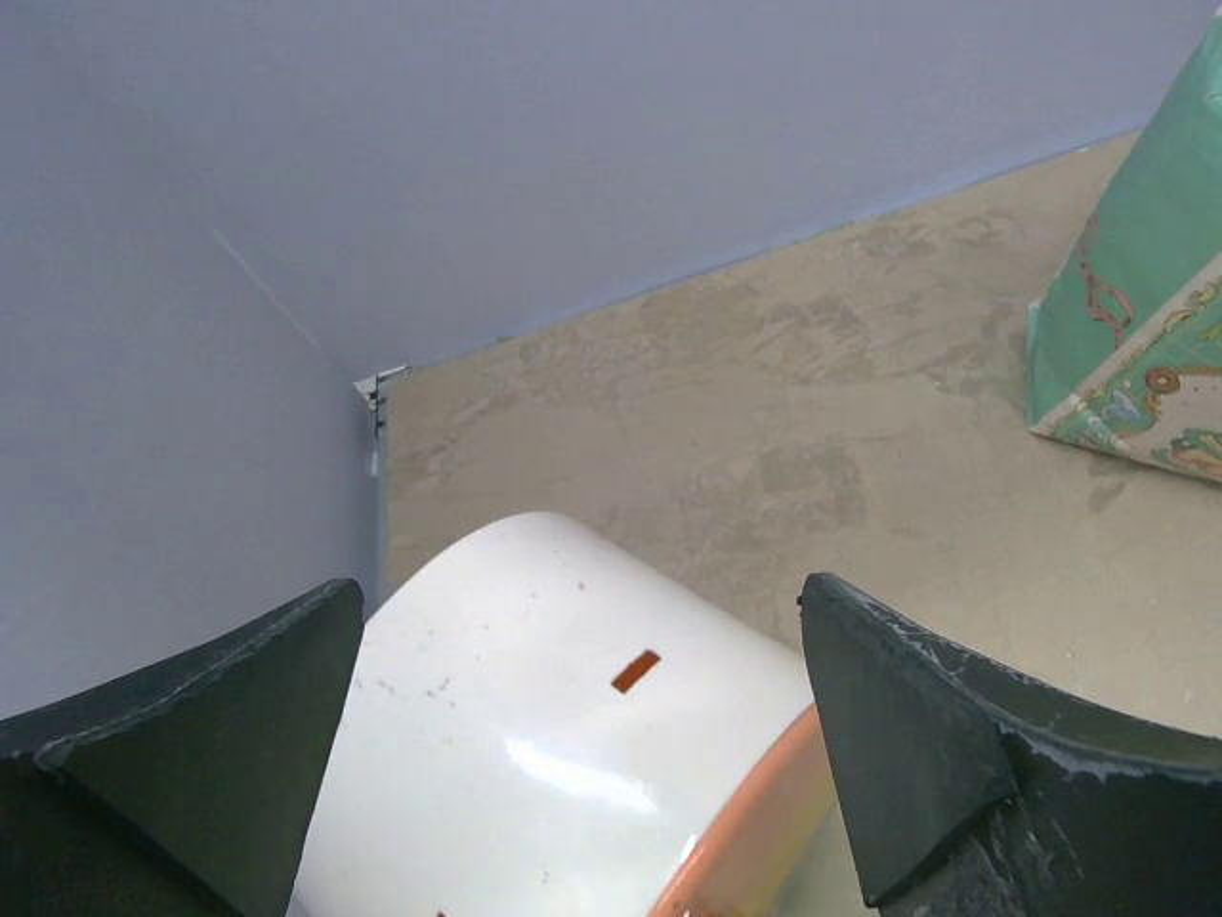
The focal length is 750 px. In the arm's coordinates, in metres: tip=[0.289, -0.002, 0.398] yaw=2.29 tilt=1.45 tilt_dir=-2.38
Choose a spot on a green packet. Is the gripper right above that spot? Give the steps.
Green packet: at (1127, 325)
Where the gripper would land: (698, 750)
Offset right in the image ~ 0.250 m
Offset up in the image ~ 0.248 m
Image right, in the arm's axes = (cos(yaw), sin(yaw)) = (cos(2.29), sin(2.29)) = (-0.659, 0.752)
Image up, in the arm's axes = (-sin(yaw), cos(yaw)) = (-0.752, -0.659)
Move = offset right * image right + offset up * image up = 0.250 * (-0.659, 0.752) + 0.248 * (-0.752, -0.659) = (-0.351, 0.025) m
Target = tip + move = (0.289, -0.002) + (-0.351, 0.025) = (-0.062, 0.023) m
Distance to move = sqrt((-0.351)**2 + 0.025**2) = 0.352 m
Lined up (within 0.02 m)? 0.352 >= 0.02, so no
